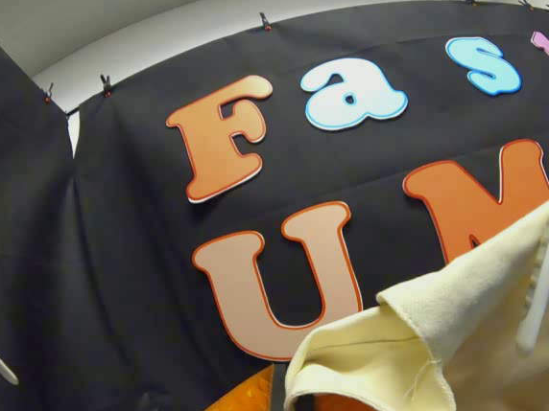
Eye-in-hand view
**Question:** How far is point (386,19) from me, looking through this camera? Report lengths in m.
**Answer:** ~0.673 m.

**Question:** How far is point (68,182) from me, looking through this camera? Report lengths in m.
**Answer:** ~0.736 m.

**Question:** How far is point (375,240) from me, looking through this camera? Report lengths in m.
**Answer:** ~0.514 m.

**Question:** How far is point (484,70) from me, looking through this camera? Report lengths in m.
**Answer:** ~0.526 m.

**Question:** How far is point (87,59) from me, looking through this camera? Report lengths in m.
**Answer:** ~1.158 m.

**Question:** How far is point (341,129) from me, looking through this camera? Report lengths in m.
**Answer:** ~0.611 m.

**Question:** Taking depth into account, what's the distance between point (341,129) and point (68,182)? Report lengths in m.
**Answer:** ~0.743 m.

